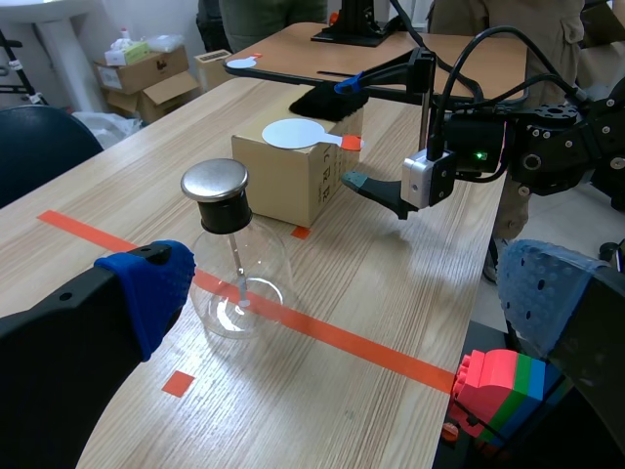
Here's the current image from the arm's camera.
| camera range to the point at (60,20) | 77 inches |
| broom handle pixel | Not in view |
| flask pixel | (233,270) |
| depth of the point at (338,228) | 18 inches |
